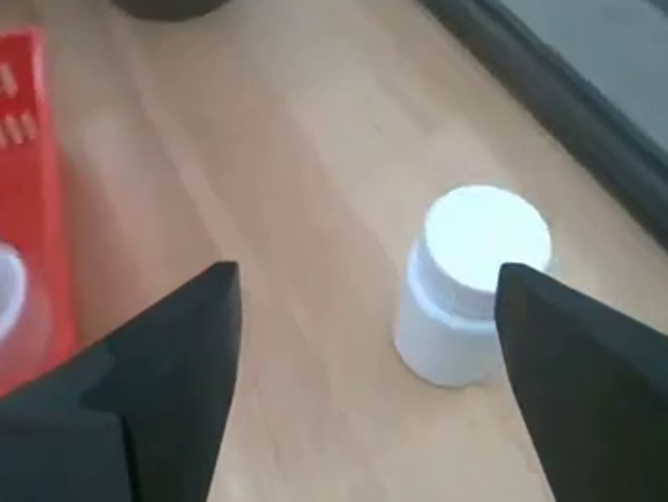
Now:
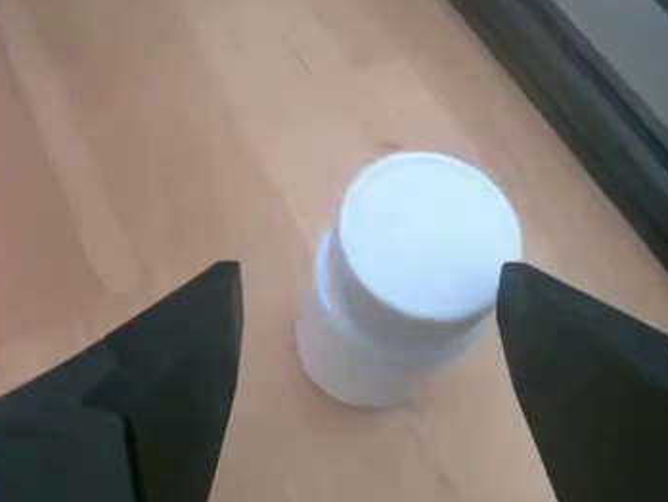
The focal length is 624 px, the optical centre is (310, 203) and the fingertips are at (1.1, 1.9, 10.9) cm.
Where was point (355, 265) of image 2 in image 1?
[440, 263]
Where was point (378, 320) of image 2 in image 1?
[459, 306]
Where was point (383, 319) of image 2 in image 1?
[464, 301]
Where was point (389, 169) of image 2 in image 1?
[457, 199]
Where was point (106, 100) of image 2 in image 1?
[233, 168]
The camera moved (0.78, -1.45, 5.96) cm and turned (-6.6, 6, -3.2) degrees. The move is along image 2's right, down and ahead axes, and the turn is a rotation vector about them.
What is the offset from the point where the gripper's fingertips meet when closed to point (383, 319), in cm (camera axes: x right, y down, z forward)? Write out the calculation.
Same point in image 1: (464, 301)
Lens distortion: small
Corrected for the turn = (464, 301) rotated by (6.6, -6, 3.2) degrees = (391, 233)
Shift in y = 233 − 319 = -86 px
Pixels from centre = 233 − 203 = 30 px
Depth = (focal length × move down − pixels from centre × move ahead) ÷ shift = (624 × (-1.45) − 30 × 5.96) ÷ (-86) = (-904.8 − 178.8) ÷ (-86) = -1083.6 ÷ (-86) = 12.6 cm
Right of the camera = (x − centre x) × depth ÷ focal length = (383 − 310) × 12.6 ÷ 624 = 1.5 cm
Down from the camera = (y − centre y) × depth ÷ focal length = (319 − 203) × 12.6 ÷ 624 = 2.3 cm
Offset = (right, down, depth) − fingertips = (1.5, 2.3, 12.6) − (1.1, 1.9, 10.9) = (0.4, 0.4, 1.7) cm
Between the fingers? maybe
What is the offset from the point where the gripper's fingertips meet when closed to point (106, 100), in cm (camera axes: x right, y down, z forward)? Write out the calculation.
Same point in image 1: (233, 168)
Lens distortion: small
Corrected for the turn = (233, 168) rotated by (6.6, -6, 3.2) degrees = (168, 87)
Shift in x = 168 − 106 = 62 px
Pixels from centre = 168 − 310 = -142 px
Depth = (focal length × move right − pixels from centre × move ahead) ÷ shift = (624 × 0.78 − (-142) × 5.96) ÷ 62 = (486.72 − (-846.32)) ÷ 62 = 1333.04 ÷ 62 = 21.5 cm
Right of the camera = (x − centre x) × depth ÷ focal length = (106 − 310) × 21.5 ÷ 624 = -7.0 cm
Down from the camera = (y − centre y) × depth ÷ focal length = (100 − 203) × 21.5 ÷ 624 = -3.5 cm
Offset = (right, down, depth) − fingertips = (-7.0, -3.5, 21.5) − (1.1, 1.9, 10.9) = (-8.1, -5.4, 10.6) cm
Between the fingers? no
